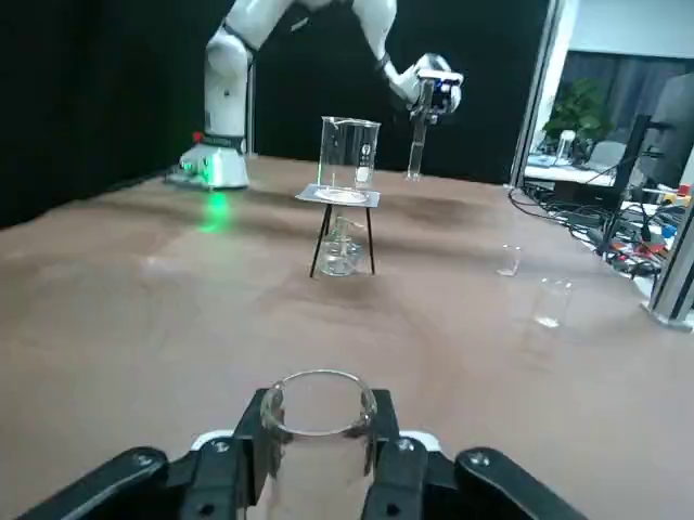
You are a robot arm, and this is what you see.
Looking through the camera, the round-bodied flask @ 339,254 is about 69.5 centimetres away.
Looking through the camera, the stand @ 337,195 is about 64.6 centimetres away.
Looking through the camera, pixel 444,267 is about 79.1 centimetres away.
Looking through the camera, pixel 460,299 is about 66.2 centimetres away.
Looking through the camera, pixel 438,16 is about 156.0 centimetres away.
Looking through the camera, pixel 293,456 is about 12.3 centimetres away.
